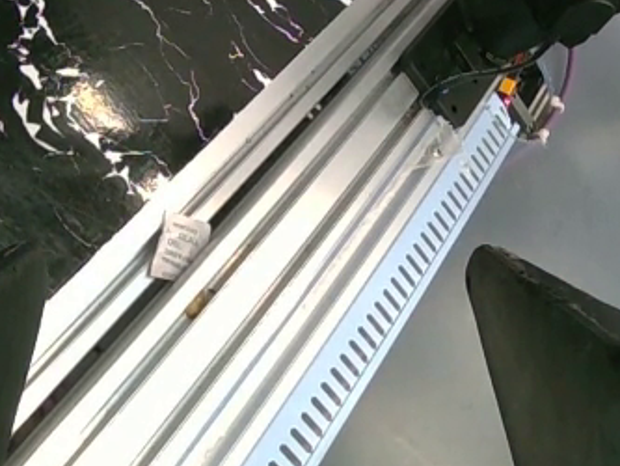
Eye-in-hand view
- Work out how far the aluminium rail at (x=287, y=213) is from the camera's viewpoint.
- 17.2 inches
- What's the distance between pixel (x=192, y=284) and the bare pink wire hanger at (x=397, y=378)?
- I can't spot any bare pink wire hanger.
